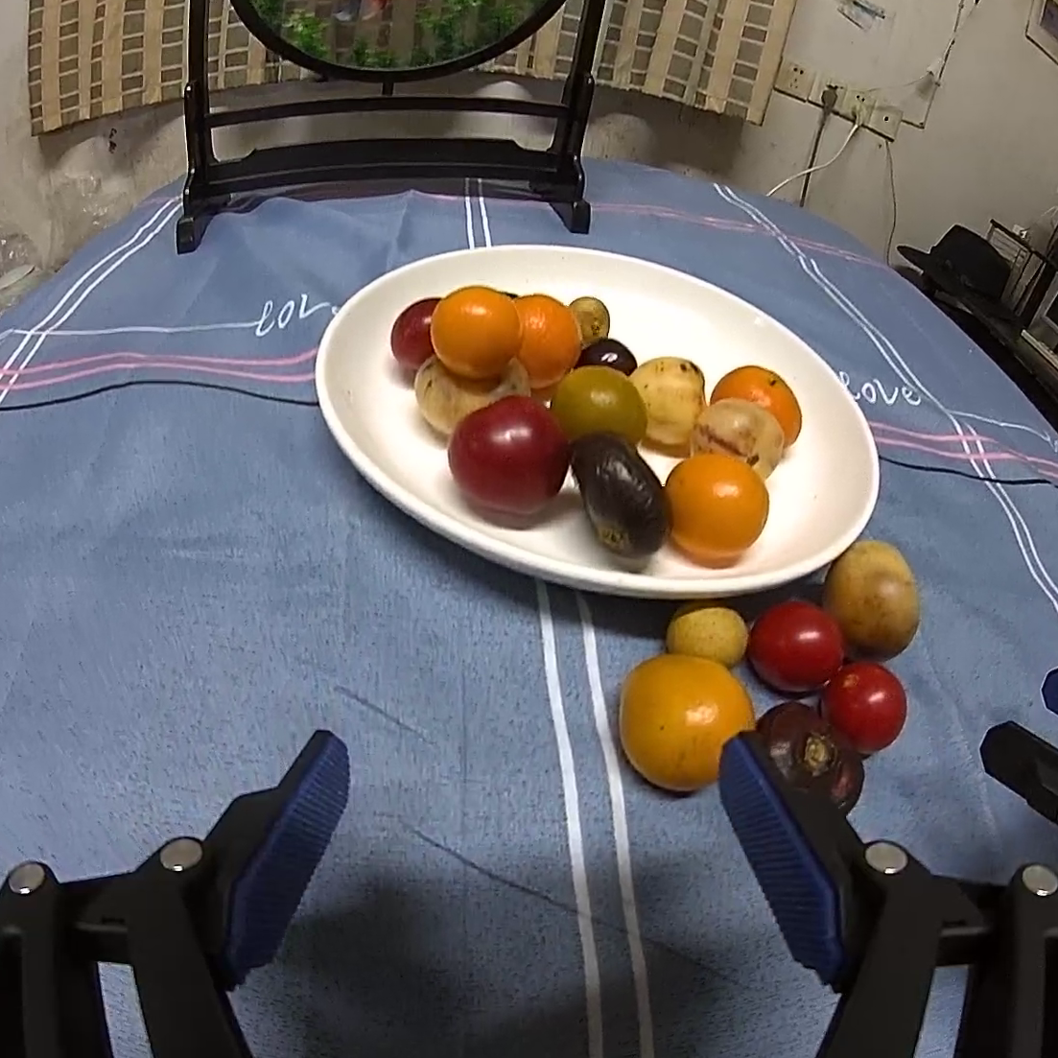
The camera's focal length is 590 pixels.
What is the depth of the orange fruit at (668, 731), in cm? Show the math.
Real size ≈ 3.6 cm
Edge pixels: (640, 773), (717, 662)
Size in pixels = √((717 − 640)² + (773 − 662)²) = 135 px
Distance = focal length × real size ÷ size in pixels = 590 × 3.6 ÷ 135 = 15.7 cm
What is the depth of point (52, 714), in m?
0.143
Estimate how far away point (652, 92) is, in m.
0.737
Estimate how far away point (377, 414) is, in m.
0.234
